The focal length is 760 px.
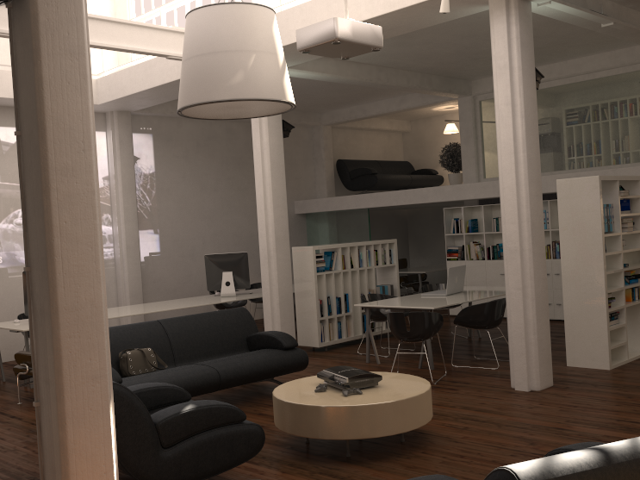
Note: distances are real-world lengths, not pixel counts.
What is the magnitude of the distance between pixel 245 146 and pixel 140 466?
14.0 meters

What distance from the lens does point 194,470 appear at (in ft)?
20.4

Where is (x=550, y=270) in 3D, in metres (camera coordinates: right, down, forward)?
(4.74, 0.62, 15.84)

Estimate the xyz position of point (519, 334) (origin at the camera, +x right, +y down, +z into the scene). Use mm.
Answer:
(2523, 1198, 9732)

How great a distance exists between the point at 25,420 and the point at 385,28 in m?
7.22

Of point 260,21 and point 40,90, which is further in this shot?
point 260,21

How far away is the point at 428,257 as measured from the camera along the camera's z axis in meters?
23.4

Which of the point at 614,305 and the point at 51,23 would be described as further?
the point at 614,305

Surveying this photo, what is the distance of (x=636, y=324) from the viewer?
11838 mm

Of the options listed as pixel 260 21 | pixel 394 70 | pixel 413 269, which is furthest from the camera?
pixel 413 269

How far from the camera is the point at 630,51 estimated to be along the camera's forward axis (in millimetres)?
14950

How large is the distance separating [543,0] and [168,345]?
258 inches

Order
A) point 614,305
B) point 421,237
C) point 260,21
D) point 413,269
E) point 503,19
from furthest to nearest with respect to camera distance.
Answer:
point 421,237, point 413,269, point 614,305, point 503,19, point 260,21

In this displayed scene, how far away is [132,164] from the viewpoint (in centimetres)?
1650

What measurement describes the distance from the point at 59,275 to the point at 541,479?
11.0 ft

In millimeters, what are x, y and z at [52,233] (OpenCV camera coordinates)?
(-1808, -47, 5103)

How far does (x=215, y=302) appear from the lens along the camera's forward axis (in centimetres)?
1439

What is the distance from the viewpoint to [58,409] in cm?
512

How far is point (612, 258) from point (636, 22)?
3869mm

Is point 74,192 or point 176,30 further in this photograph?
point 176,30

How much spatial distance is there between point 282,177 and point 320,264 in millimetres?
1748

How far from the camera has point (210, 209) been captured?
18.4 metres

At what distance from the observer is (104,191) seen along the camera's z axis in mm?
16381
